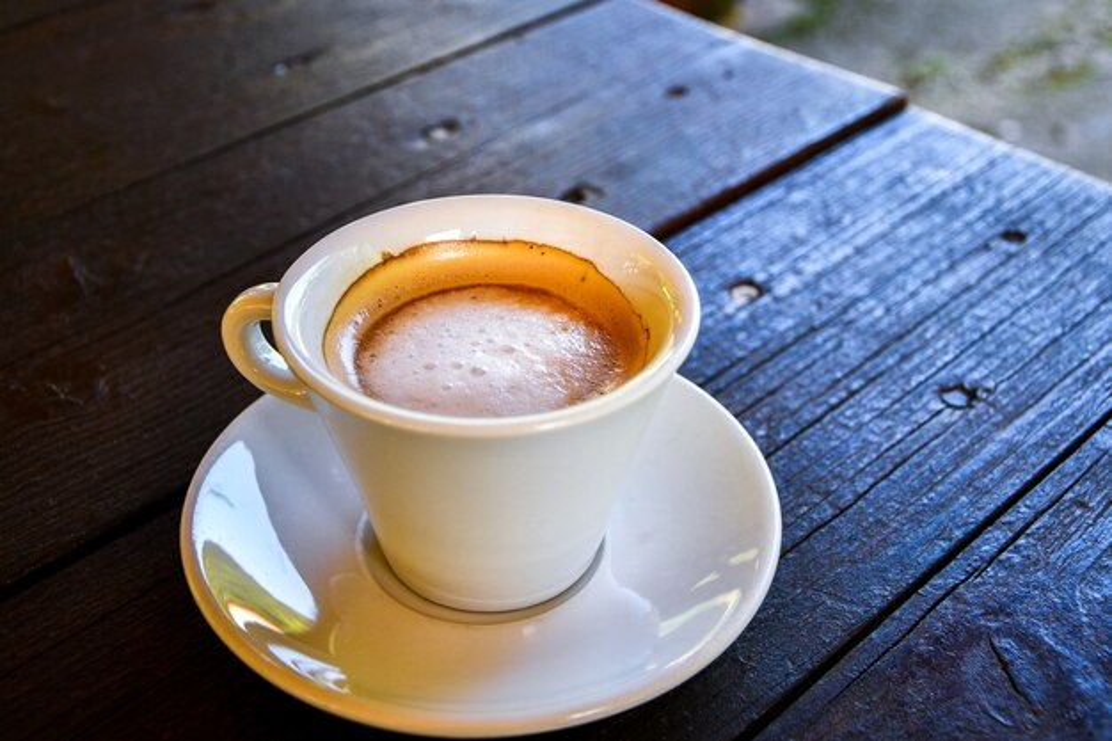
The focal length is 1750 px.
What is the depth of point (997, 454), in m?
0.381
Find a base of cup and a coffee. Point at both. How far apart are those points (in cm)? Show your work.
Base of cup: at (450, 610), depth: about 33.6 cm
Coffee: at (485, 329), depth: about 35.6 cm
Gap in the image plane: about 5.5 cm
Depth gap = 35.6 - 33.6 = 2.0 cm
Total distance = sqrt(gap in the image plane^2 + depth gap^2) = sqrt(5.5^2 + 2.0^2) = 5.9 cm
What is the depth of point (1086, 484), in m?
0.370
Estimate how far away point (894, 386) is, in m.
0.403
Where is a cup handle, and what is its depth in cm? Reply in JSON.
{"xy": [258, 345], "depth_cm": 34.8}
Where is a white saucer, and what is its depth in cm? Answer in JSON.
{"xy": [453, 665], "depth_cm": 32.1}
